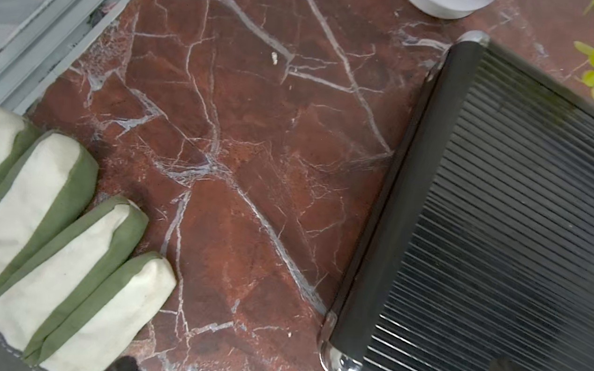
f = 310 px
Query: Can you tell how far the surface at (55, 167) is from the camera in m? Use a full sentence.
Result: The camera's distance to the surface at (55, 167) comes out to 0.192 metres.
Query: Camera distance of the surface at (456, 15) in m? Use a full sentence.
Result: The depth of the surface at (456, 15) is 0.244 metres.
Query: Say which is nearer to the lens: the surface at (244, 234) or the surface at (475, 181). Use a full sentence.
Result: In the depth comparison of the surface at (244, 234) and the surface at (475, 181), the closer one is the surface at (475, 181).
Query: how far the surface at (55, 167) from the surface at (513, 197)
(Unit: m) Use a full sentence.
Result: The segment joining the surface at (55, 167) and the surface at (513, 197) has a length of 0.257 metres.
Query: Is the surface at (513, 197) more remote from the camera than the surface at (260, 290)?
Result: nope
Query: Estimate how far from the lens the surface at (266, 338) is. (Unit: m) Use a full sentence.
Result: In camera coordinates, the surface at (266, 338) has a depth of 0.205 metres.
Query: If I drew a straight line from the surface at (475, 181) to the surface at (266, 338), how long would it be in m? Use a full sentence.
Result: The real-world distance between the surface at (475, 181) and the surface at (266, 338) is approximately 0.157 metres.
